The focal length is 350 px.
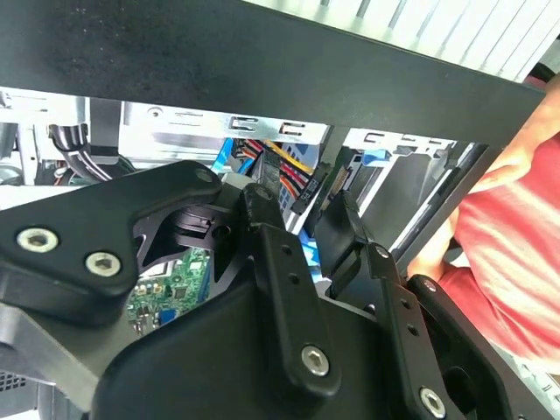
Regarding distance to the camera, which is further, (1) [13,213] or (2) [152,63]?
(2) [152,63]

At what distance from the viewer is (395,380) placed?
0.07 meters

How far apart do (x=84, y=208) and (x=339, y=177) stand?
0.514 feet

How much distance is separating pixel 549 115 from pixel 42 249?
625 millimetres

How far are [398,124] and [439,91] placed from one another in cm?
2.3

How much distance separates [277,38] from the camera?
113 mm

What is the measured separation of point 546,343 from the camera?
0.61m

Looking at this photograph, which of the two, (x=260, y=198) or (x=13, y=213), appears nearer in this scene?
(x=13, y=213)

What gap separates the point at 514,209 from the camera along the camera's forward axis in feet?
2.05

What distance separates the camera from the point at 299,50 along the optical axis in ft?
0.39

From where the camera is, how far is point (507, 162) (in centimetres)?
45.7

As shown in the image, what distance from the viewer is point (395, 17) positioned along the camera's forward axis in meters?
0.32

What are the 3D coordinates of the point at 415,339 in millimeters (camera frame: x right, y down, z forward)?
(34, 33, 85)

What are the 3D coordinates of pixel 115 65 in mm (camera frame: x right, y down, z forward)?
(-47, -41, 99)

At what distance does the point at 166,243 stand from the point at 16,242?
0.175ft

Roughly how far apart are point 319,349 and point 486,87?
164 millimetres

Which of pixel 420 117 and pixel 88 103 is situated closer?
pixel 88 103

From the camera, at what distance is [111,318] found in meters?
0.07

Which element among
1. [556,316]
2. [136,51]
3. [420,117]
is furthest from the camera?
[556,316]

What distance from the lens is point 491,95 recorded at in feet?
0.58

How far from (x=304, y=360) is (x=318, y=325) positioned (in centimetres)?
1.0

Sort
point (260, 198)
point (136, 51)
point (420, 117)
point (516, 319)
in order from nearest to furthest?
1. point (136, 51)
2. point (260, 198)
3. point (420, 117)
4. point (516, 319)

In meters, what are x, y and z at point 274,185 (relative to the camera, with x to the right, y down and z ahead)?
(-0.002, -0.009, 0.138)
